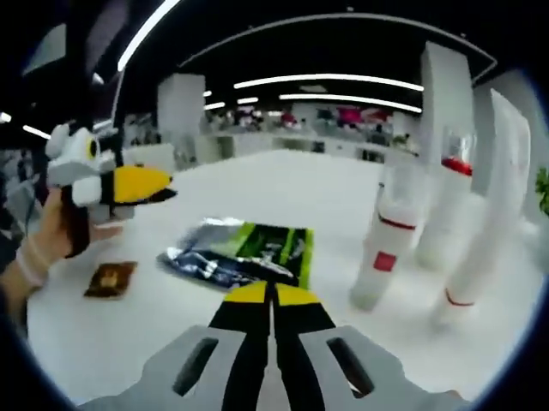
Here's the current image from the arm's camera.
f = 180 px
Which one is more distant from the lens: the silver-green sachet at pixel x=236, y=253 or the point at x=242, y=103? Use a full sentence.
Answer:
Of the silver-green sachet at pixel x=236, y=253 and the point at x=242, y=103, the camera is farther from the point at x=242, y=103.
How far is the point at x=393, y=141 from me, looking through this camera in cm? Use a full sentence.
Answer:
From where the picture was taken, the point at x=393, y=141 is about 364.4 cm away.
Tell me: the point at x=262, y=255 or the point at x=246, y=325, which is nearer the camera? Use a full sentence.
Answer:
From the camera's viewpoint, the closer of the point at x=262, y=255 and the point at x=246, y=325 is the point at x=246, y=325.
